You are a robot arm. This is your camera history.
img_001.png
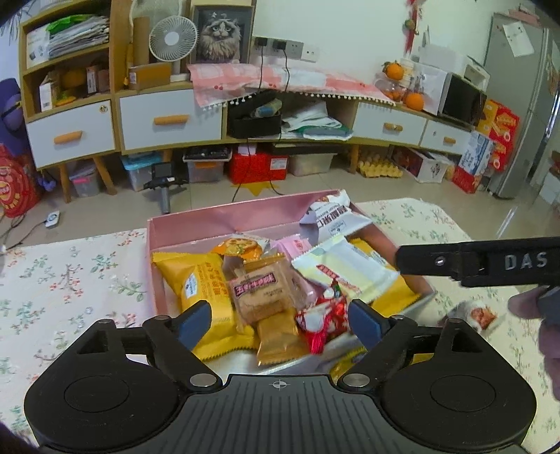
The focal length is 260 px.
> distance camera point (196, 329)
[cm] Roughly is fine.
Roughly 11 cm.
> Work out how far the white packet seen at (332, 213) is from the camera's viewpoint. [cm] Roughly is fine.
Roughly 29 cm.
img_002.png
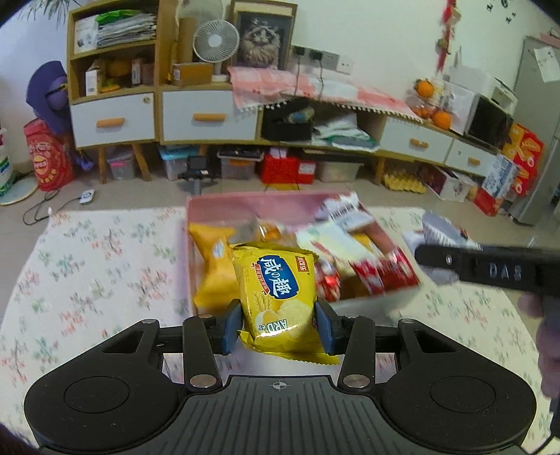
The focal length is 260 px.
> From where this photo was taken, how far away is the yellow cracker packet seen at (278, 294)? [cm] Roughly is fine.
Roughly 14 cm.
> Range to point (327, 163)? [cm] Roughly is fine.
Roughly 111 cm.
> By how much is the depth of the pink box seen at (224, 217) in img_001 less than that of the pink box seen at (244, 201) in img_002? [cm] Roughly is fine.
6 cm.
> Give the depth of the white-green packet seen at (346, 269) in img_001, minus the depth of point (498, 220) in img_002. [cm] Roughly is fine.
-109 cm.
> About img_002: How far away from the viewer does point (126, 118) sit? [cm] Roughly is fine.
Roughly 76 cm.
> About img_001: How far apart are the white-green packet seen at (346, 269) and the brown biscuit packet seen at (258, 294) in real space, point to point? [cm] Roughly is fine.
Roughly 8 cm.
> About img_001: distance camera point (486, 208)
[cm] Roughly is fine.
Roughly 128 cm.
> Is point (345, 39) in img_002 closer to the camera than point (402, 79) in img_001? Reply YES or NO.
YES.
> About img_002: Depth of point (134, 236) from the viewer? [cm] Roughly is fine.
Roughly 32 cm.
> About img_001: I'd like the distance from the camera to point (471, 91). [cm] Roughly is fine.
Roughly 97 cm.
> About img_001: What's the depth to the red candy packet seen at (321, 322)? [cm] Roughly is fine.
Roughly 17 cm.
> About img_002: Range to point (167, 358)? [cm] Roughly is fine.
Roughly 21 cm.
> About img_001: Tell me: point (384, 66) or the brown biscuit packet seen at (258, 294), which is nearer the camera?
The brown biscuit packet seen at (258, 294).
